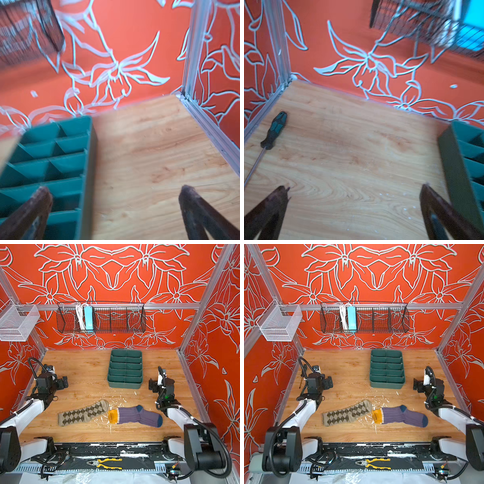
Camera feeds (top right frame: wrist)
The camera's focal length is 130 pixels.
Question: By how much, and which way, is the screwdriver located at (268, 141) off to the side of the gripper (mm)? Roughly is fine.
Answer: 204 millimeters to the left.

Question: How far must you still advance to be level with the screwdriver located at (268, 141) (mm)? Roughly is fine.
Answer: 216 millimeters.

